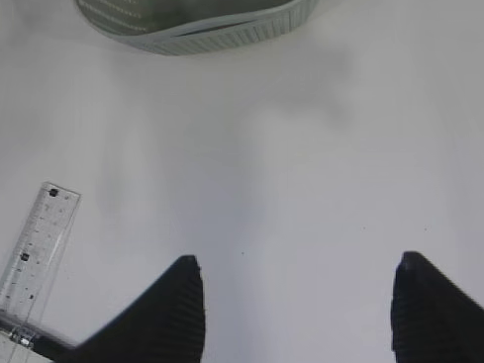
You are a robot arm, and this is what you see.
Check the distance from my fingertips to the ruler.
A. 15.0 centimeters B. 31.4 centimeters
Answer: B
